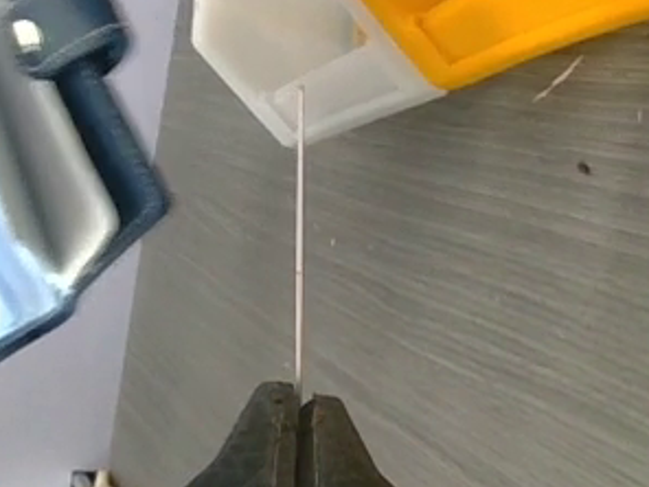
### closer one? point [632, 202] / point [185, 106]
Point [632, 202].

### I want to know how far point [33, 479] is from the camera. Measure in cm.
Depth: 81.1 cm.

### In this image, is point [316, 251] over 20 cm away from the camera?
Yes.

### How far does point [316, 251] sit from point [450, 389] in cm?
They're about 13.1 cm apart.

